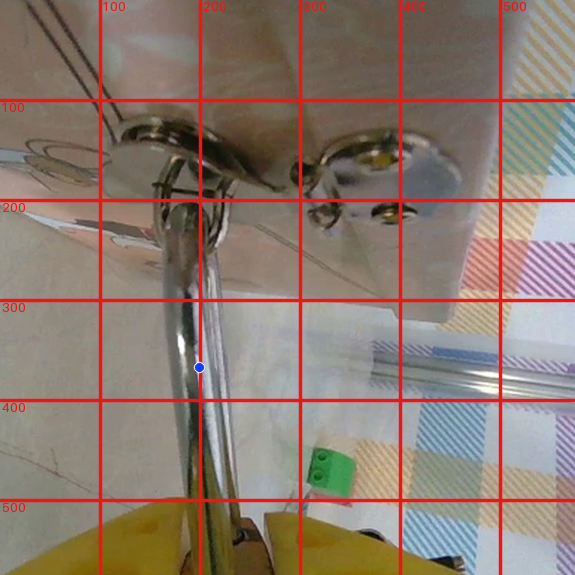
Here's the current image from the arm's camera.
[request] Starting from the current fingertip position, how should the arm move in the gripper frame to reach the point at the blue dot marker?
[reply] 0.4 centimetres left / 4.1 centimetres up / 1.4 centimetres back
